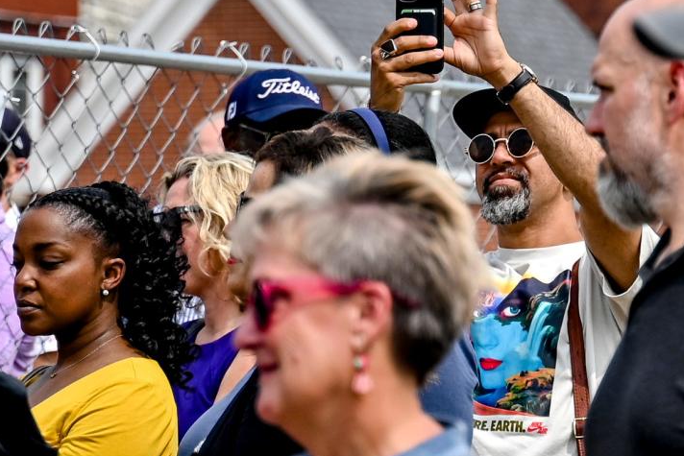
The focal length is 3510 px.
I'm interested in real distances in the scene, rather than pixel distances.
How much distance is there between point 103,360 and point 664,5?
3.39 metres

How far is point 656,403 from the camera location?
5.17 meters

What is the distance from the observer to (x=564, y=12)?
44568 mm

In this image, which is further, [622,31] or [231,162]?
[231,162]

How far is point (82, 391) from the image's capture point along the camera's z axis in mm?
8625

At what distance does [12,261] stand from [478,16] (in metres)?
2.23

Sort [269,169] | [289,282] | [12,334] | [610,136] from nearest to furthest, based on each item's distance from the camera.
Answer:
[289,282] → [610,136] → [269,169] → [12,334]

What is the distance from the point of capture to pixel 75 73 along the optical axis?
1053cm

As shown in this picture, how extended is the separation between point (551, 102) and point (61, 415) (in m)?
1.44

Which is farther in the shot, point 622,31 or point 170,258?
point 170,258

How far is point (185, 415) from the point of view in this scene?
9.41 m

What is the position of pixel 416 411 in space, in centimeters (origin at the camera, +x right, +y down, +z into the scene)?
(10, 26, 494)

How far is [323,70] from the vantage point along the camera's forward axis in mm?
11153

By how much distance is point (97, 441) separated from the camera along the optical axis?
27.6ft

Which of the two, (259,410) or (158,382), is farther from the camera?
(158,382)

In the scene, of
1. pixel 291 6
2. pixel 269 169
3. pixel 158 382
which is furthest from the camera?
pixel 291 6

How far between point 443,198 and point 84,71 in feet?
24.7

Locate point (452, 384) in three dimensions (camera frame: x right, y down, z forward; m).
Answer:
(0.21, 0.29, 6.54)

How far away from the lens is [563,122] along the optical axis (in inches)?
315

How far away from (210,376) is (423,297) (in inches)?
183

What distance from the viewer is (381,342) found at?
15.9 ft

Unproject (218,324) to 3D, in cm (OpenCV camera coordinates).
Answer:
(-36, 28, 1014)

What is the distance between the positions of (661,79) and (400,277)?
3.29 feet
